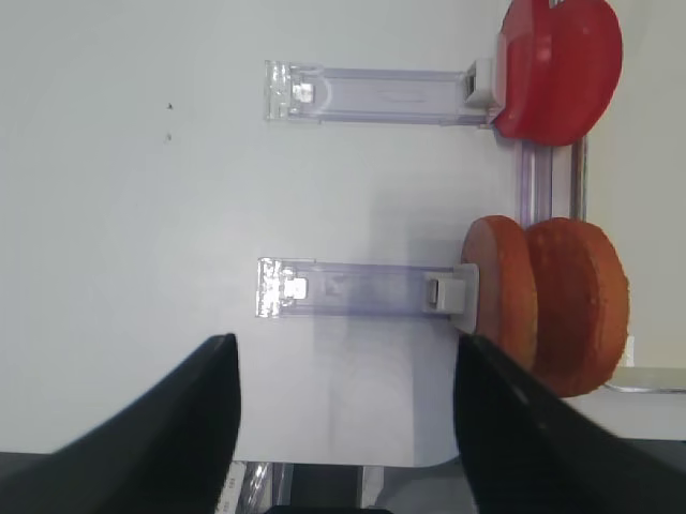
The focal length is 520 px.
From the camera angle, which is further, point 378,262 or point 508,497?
point 378,262

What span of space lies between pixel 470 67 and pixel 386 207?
0.099m

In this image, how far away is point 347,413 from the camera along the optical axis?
1.105 feet

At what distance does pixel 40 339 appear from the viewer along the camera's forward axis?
1.104 feet

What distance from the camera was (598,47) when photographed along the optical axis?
0.274 meters

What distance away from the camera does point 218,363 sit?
0.100 meters

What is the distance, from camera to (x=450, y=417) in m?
0.338

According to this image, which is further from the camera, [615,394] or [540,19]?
[615,394]

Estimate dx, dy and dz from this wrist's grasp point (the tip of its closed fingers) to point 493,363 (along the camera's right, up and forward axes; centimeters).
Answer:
(2.7, 0.3, -2.1)

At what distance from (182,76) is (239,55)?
40 mm

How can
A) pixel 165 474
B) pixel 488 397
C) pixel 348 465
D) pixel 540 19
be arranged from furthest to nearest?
pixel 348 465 → pixel 540 19 → pixel 488 397 → pixel 165 474

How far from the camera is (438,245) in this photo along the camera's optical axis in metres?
0.343

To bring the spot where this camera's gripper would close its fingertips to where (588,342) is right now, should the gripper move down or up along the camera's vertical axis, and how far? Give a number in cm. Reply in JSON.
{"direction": "down", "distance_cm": 2.4}

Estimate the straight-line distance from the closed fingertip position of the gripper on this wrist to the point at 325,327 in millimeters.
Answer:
221

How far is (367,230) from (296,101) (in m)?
0.097

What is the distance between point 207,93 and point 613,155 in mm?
270

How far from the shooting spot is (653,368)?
34.1 cm

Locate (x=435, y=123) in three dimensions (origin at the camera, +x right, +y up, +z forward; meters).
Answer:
(0.060, 0.072, 0.347)

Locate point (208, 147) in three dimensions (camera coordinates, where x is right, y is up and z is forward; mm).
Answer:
(-89, 56, 344)

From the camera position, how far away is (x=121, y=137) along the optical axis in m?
0.343

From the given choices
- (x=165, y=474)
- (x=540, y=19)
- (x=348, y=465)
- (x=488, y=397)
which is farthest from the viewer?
(x=348, y=465)

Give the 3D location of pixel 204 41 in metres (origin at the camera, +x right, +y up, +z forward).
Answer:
(-0.092, 0.126, 0.347)

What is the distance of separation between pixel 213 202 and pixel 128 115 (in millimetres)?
80

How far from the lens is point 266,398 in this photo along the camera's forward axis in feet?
1.103

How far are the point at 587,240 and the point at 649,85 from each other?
0.515 ft

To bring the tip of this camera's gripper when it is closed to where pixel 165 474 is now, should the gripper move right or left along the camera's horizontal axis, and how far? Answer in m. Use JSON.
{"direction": "left", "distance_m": 0.026}

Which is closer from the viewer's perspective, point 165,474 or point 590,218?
point 165,474
